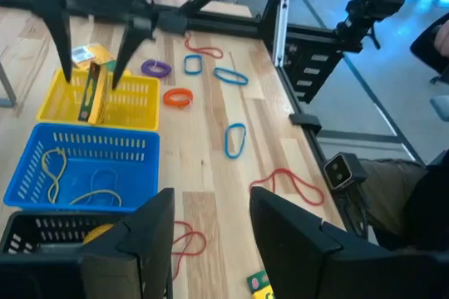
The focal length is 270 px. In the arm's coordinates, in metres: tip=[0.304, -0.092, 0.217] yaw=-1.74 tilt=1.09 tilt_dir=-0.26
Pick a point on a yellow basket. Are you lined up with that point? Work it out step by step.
Yellow basket: at (133, 104)
Going straight down, the gripper lands: below the image
Offset right in the image ≈ -0.075 m
Offset up in the image ≈ 0.293 m
Image right, in the arm's axes = (cos(yaw), sin(yaw)) = (cos(-1.74), sin(-1.74)) = (-0.168, -0.986)
Image up, in the arm's axes = (-sin(yaw), cos(yaw)) = (0.986, -0.168)
Move = offset right × image right + offset up × image up = -0.075 × (-0.168, -0.986) + 0.293 × (0.986, -0.168) = (0.301, 0.025) m
Goal = tip + move = (0.304, -0.092) + (0.301, 0.025) = (0.605, -0.067) m
Distance to move = √(0.301² + 0.025²) = 0.302 m
Lined up (within 0.02 m)? 0.302 ≥ 0.02, so no
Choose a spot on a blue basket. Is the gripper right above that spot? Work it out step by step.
Blue basket: at (112, 156)
Going straight down, the gripper lands: below the image
Offset right in the image ≈ -0.089 m
Offset up in the image ≈ 0.187 m
Image right, in the arm's axes = (cos(yaw), sin(yaw)) = (cos(-1.74), sin(-1.74)) = (-0.168, -0.986)
Image up, in the arm's axes = (-sin(yaw), cos(yaw)) = (0.986, -0.168)
Move = offset right × image right + offset up × image up = -0.089 × (-0.168, -0.986) + 0.187 × (0.986, -0.168) = (0.199, 0.056) m
Goal = tip + move = (0.304, -0.092) + (0.199, 0.056) = (0.503, -0.036) m
Distance to move = √(0.199² + 0.056²) = 0.207 m
Lined up (within 0.02 m)? 0.207 ≥ 0.02, so no
